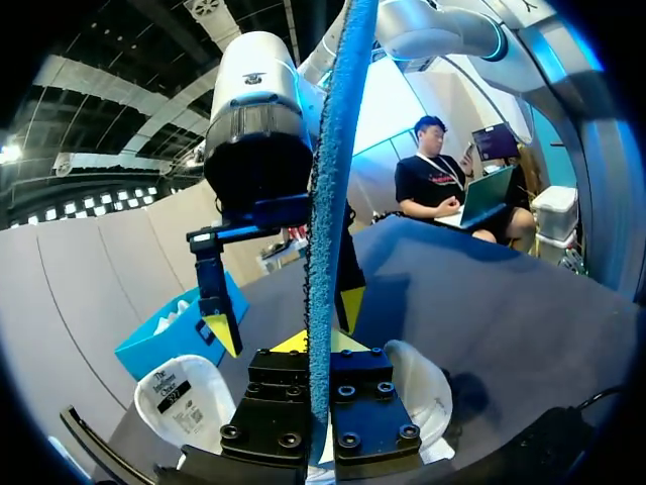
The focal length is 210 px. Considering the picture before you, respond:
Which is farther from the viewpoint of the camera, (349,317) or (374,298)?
(374,298)

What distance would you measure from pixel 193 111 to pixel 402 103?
5858 mm

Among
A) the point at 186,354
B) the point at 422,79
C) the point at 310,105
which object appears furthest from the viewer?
the point at 422,79

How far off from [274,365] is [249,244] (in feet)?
8.46

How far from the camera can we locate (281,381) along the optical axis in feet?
0.23

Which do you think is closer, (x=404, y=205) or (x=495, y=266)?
(x=495, y=266)

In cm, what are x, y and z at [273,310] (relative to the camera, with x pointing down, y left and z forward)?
(17.2, 13.1, 55.4)

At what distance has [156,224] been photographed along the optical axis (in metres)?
1.94

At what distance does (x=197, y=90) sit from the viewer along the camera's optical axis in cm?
368.1

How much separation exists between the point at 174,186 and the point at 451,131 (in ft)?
26.19

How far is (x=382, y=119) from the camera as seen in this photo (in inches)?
55.36

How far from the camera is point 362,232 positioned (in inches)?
35.47

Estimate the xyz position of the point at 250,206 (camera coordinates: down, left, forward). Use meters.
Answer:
(-0.031, 0.053, 0.155)

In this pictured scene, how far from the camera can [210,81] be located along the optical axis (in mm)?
3633

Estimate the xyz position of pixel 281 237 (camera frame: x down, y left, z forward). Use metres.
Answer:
(-0.110, 0.468, 2.472)

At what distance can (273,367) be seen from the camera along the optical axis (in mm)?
73

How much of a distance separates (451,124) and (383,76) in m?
1.11

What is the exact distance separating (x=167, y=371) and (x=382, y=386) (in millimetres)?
131

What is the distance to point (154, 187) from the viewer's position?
560.5 centimetres

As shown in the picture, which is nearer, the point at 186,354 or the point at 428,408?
the point at 428,408

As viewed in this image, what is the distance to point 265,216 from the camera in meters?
0.15

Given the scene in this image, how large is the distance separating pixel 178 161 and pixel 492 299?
26.549 ft

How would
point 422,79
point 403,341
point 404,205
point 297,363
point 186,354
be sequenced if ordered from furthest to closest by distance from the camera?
point 422,79 → point 404,205 → point 186,354 → point 403,341 → point 297,363
